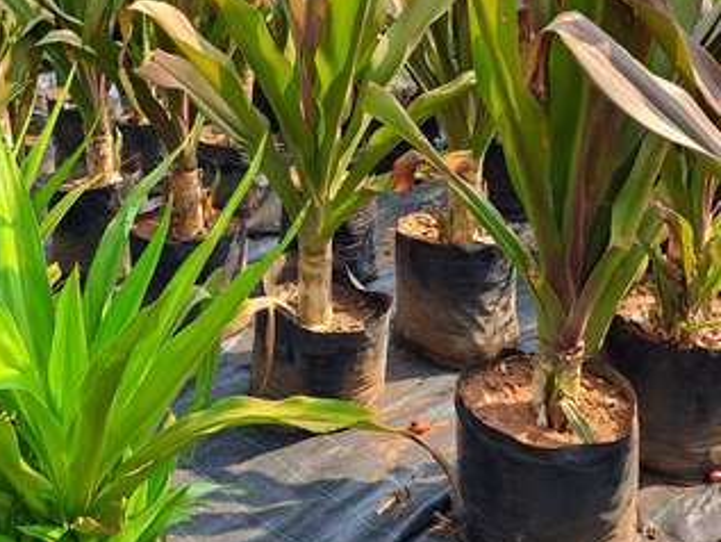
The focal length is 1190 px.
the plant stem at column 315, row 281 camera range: 2.10m.
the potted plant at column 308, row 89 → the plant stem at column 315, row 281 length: 0.39m.
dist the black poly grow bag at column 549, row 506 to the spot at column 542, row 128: 0.54m.
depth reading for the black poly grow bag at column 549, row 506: 1.68m.
